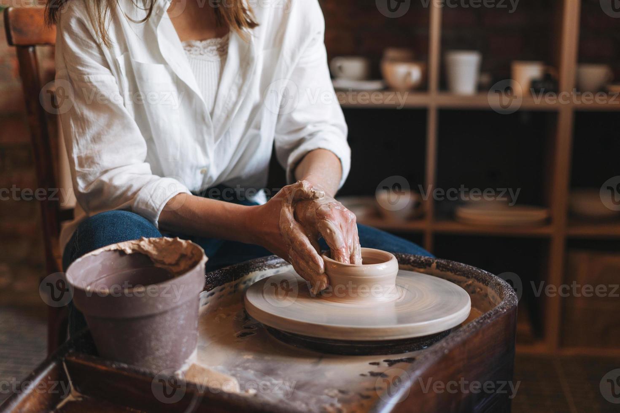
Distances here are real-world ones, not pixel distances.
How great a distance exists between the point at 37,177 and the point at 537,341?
5.73 ft

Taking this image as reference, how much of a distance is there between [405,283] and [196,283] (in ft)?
1.24

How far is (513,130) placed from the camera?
7.14 ft

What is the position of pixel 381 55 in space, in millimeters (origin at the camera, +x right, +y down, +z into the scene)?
(295, -619, 2236)

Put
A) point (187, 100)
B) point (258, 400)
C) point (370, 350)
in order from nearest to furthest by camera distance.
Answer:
point (258, 400) → point (370, 350) → point (187, 100)

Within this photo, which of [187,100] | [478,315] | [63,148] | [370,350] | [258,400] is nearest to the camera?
[258,400]

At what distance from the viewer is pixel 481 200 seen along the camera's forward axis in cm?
206

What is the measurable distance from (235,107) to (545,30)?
1.45m

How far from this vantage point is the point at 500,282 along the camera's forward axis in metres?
0.81

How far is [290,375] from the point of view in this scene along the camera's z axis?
26.6 inches

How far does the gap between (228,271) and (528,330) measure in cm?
148

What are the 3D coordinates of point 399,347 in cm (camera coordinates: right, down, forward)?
(12, 19, 73)

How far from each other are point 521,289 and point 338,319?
1736 mm

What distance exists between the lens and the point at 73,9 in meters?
1.05

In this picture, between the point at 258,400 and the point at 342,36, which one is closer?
the point at 258,400

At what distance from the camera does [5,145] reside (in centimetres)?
228

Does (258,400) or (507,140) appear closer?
(258,400)

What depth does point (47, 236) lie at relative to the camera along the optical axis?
143 centimetres

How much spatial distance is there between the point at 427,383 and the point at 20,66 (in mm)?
1266

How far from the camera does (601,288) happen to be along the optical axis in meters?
1.89

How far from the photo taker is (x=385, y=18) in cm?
218

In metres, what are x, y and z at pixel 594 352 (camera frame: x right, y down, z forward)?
(1.01, 0.52, 1.94)

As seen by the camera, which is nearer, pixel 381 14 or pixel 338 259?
pixel 338 259
